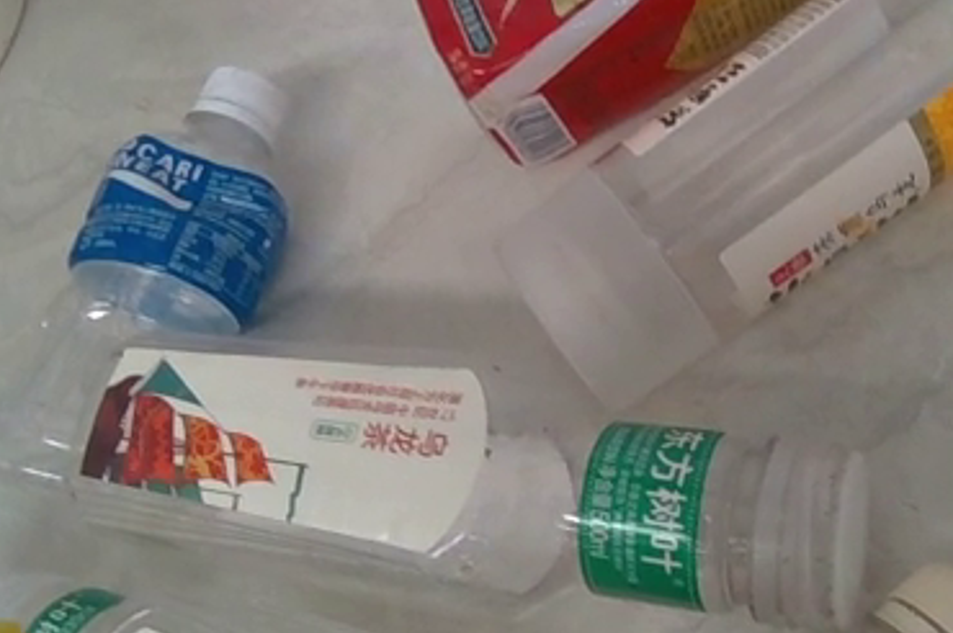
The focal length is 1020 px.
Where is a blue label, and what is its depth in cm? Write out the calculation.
Location: (171, 212)
Edge pixels: (97, 194), (276, 259)
Span in the image = √((276 − 97)² + (259 − 194)²) = 190 px
True span ≈ 6.1 cm
Distance from the camera = focal length × true span ÷ span in the image = 1020 × 6.1 ÷ 190 = 32.7 cm
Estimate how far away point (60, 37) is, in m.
0.521
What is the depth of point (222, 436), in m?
0.252
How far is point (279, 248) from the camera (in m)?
0.354
